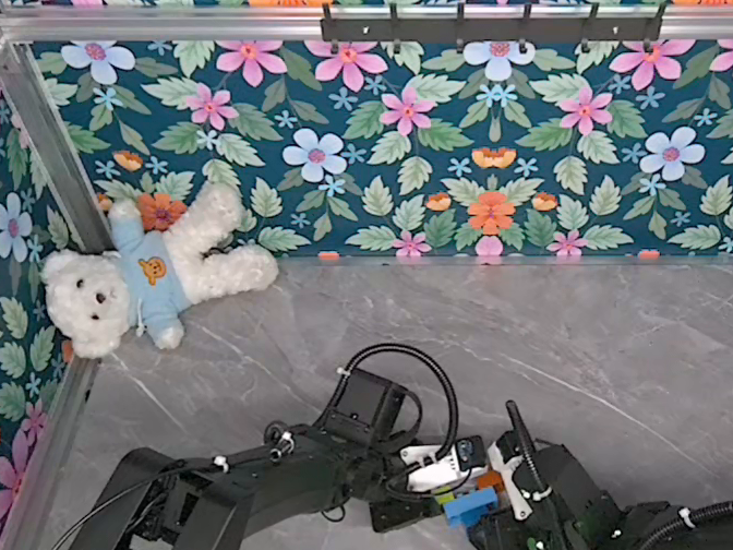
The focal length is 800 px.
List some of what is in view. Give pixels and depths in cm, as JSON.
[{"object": "white teddy bear blue shirt", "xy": [143, 285], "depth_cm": 109.6}, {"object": "black hook rail", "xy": [595, 27], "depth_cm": 93.0}]
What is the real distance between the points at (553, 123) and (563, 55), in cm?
10.2
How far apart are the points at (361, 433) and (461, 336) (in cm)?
38.9
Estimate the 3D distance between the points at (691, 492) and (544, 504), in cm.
35.0
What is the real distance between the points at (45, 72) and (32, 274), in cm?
26.4
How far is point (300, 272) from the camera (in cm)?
121.9
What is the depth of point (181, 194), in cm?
116.5
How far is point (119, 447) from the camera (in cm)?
102.3
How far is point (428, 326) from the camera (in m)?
1.145
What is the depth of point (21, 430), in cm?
104.9
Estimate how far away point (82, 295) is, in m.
1.058
